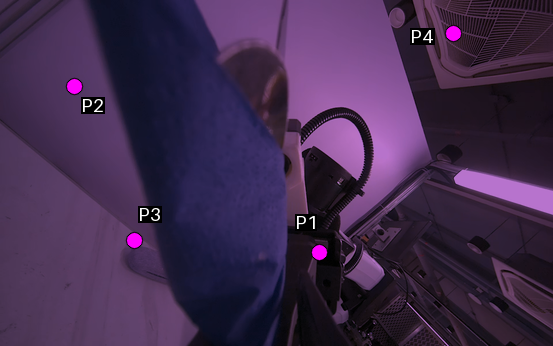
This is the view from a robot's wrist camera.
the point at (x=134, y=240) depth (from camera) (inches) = 19.8
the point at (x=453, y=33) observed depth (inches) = 56.9
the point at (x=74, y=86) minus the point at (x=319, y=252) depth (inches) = 12.0
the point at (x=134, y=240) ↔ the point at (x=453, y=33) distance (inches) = 88.6
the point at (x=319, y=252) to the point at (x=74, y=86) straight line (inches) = 25.4
